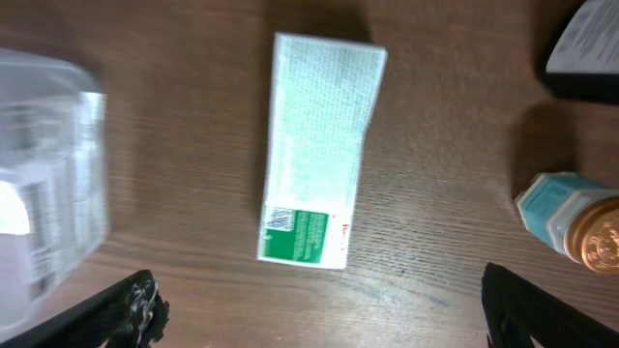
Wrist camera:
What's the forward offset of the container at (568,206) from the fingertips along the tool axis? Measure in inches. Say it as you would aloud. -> three inches
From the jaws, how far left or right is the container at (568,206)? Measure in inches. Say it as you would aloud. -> right five inches
